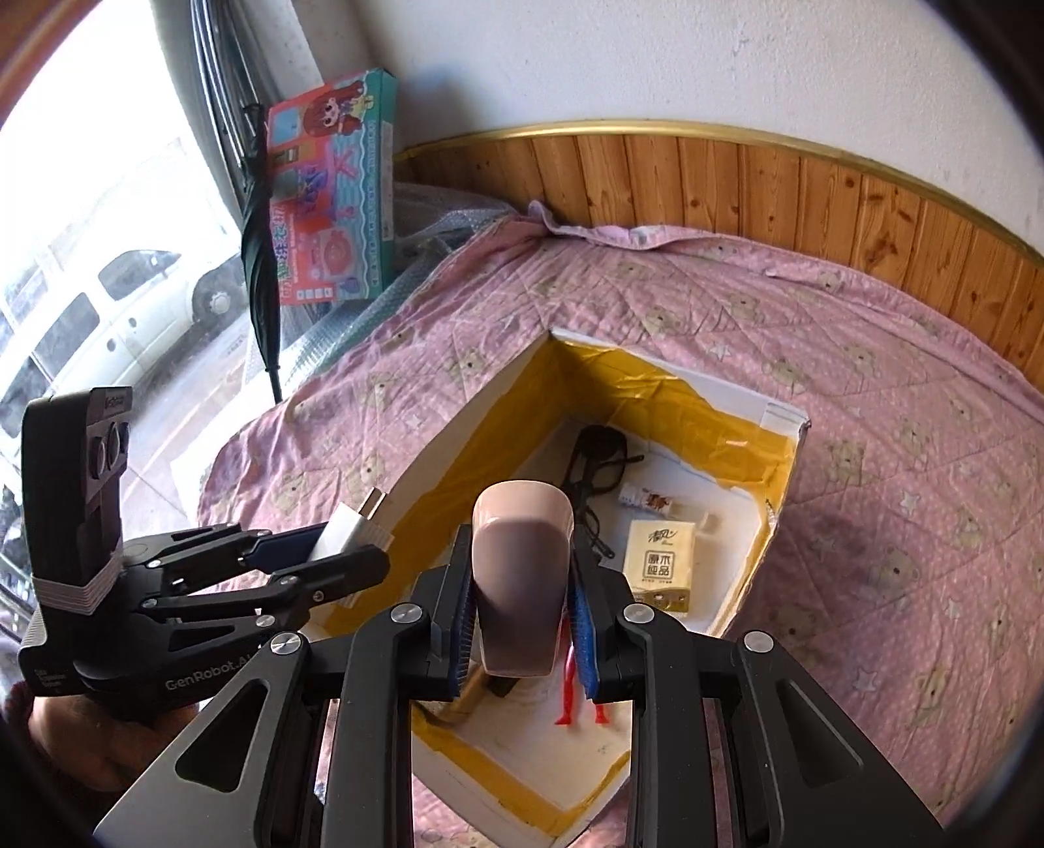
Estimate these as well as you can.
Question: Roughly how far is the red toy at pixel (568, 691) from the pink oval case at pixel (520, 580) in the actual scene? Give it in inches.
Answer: The distance is about 8.6 in.

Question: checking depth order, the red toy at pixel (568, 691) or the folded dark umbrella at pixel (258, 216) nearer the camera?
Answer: The red toy, I think.

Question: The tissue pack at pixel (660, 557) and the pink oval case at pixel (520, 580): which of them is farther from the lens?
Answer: The tissue pack, it's more distant.

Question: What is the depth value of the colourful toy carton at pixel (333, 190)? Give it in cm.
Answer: It's 61.8 cm away.

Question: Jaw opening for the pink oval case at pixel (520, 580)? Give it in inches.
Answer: Somewhere near 1.0 in.

